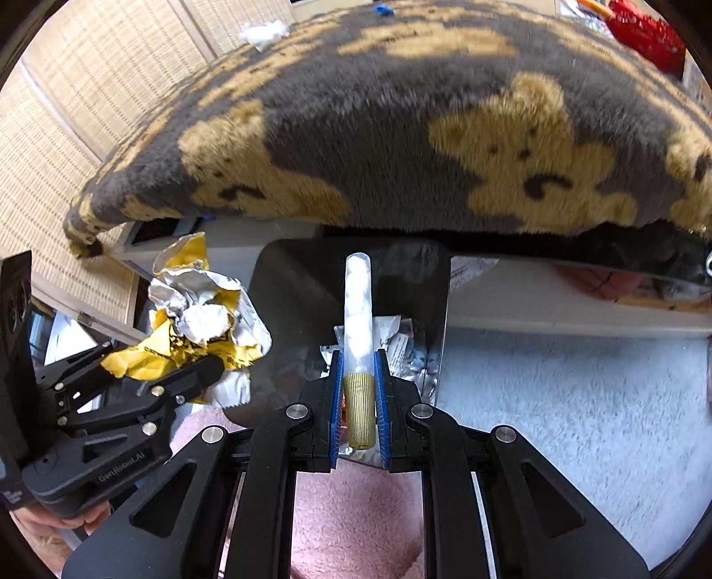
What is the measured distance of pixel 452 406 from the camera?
1.253 feet

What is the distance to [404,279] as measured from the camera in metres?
0.23

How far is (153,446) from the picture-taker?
7.4 cm

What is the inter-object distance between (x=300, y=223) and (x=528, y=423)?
0.44 meters

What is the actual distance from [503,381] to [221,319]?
15.86 inches

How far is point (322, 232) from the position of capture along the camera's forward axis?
0.28m

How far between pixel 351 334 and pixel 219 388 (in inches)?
3.80

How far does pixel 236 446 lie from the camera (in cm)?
6.4

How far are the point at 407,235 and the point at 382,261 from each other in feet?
0.11

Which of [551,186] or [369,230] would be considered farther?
[369,230]

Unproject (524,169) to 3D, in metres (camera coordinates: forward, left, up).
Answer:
(0.109, -0.086, 0.062)

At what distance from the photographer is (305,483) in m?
0.23

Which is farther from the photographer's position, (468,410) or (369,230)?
(468,410)

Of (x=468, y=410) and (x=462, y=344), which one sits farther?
(x=462, y=344)

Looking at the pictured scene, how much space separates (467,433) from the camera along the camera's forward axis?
69mm

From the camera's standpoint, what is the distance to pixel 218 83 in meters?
0.20

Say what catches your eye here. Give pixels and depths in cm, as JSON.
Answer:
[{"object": "slim tube", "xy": [358, 312], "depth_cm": 13.1}]

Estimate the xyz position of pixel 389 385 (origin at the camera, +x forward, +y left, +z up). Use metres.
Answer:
(0.092, -0.012, -0.032)
